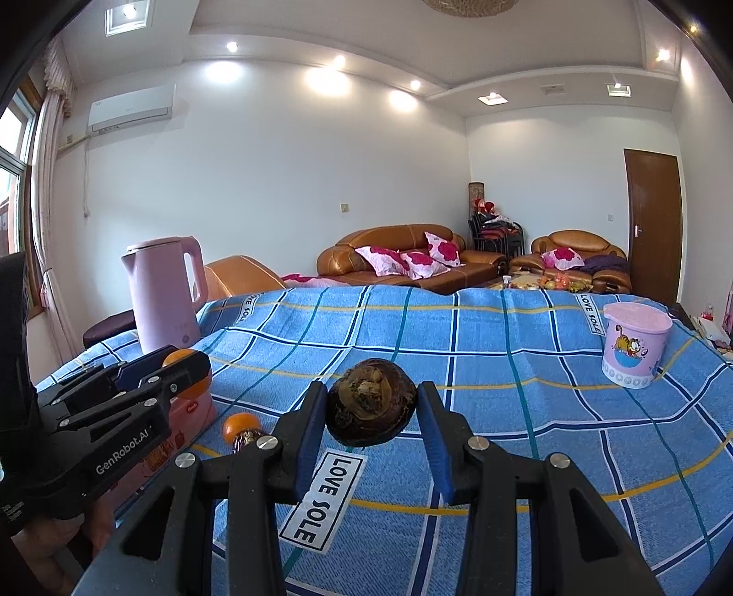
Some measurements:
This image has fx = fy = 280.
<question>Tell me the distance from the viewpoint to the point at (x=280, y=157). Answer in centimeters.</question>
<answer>Close to 220.8 centimeters.</answer>
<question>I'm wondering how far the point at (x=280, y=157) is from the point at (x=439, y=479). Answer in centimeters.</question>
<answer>approx 275.2 centimeters</answer>
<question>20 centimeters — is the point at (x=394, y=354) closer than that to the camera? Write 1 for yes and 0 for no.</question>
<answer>0</answer>
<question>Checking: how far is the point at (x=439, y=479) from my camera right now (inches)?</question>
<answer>It's about 2.9 inches away.</answer>
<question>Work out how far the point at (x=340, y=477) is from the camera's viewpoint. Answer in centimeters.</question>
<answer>Its depth is about 19.1 centimeters.</answer>
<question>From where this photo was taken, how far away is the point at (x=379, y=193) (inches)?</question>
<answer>About 117.7 inches from the camera.</answer>
